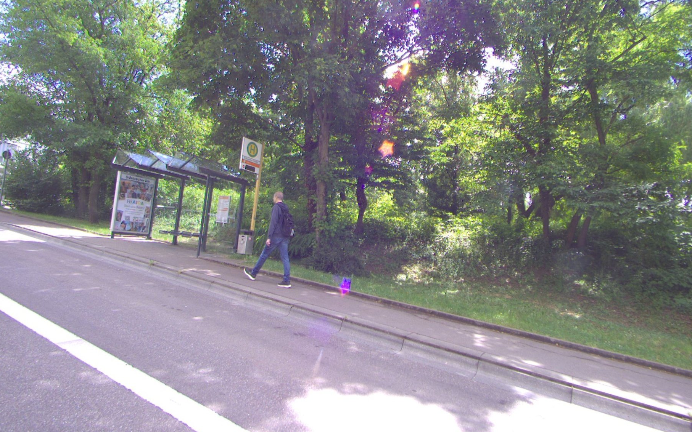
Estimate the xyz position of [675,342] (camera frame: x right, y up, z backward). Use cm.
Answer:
(599, -222, -669)

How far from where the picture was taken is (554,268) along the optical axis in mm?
11572

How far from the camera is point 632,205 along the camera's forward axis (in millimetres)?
8638

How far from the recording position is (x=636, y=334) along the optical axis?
7366mm

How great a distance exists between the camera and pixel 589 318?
27.7 feet

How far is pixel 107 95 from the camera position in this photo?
1666cm

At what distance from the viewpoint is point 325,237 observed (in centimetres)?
1136

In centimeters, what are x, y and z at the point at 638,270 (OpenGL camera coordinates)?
(824, -149, -1044)

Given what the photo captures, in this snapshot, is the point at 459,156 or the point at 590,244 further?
the point at 459,156

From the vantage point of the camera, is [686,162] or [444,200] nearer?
[686,162]

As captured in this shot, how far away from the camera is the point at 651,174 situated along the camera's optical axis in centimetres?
1079

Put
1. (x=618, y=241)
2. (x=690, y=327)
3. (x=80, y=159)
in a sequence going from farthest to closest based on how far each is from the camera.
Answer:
1. (x=80, y=159)
2. (x=618, y=241)
3. (x=690, y=327)

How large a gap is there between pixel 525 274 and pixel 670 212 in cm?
397

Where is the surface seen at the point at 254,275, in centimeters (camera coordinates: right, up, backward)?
(-190, -121, -787)

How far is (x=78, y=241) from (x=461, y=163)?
17.7 m

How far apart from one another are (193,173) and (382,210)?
995cm

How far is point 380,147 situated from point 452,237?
4.29m

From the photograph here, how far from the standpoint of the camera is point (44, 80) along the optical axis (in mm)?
17596

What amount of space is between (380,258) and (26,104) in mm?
14415

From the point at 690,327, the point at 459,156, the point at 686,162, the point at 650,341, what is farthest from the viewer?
the point at 459,156

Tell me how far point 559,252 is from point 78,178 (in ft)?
77.9

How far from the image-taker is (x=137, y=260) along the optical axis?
8.64 metres

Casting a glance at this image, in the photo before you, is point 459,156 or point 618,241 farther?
point 459,156
